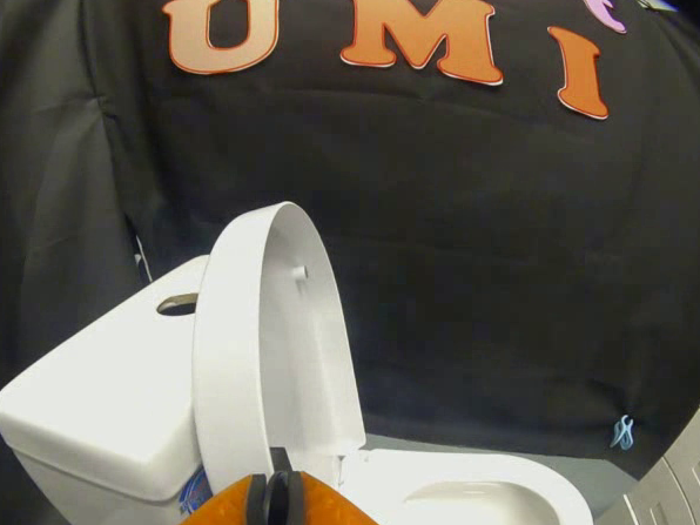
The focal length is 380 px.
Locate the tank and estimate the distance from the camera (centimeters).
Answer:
(101, 406), 16.7 centimeters

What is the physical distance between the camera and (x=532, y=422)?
110.7 cm

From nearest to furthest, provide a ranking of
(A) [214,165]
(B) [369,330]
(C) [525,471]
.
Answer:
(C) [525,471] < (A) [214,165] < (B) [369,330]

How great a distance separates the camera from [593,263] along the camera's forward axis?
917mm

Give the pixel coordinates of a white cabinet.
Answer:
(688, 512)

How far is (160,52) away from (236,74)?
261 millimetres

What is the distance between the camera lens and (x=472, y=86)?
2.656 feet

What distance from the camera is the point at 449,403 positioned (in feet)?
3.675

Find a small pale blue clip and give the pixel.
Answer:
(621, 431)

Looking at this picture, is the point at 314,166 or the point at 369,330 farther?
the point at 369,330

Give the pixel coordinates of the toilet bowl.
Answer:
(489, 524)

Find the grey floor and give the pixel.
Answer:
(600, 471)

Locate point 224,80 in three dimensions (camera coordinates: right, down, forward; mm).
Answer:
(-284, -553, 852)

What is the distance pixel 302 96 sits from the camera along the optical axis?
0.856 metres

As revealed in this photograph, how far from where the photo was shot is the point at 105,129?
33.05 inches

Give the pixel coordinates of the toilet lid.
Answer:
(271, 342)

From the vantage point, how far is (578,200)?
873 mm

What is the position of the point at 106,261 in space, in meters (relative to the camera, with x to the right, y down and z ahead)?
(-0.628, -0.027, 0.864)

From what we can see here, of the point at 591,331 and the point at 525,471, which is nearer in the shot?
the point at 525,471

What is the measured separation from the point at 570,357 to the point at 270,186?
102.4 centimetres

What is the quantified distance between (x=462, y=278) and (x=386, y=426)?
640 millimetres

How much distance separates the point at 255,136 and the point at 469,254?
624 mm

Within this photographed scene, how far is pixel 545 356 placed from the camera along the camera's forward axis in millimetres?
1023
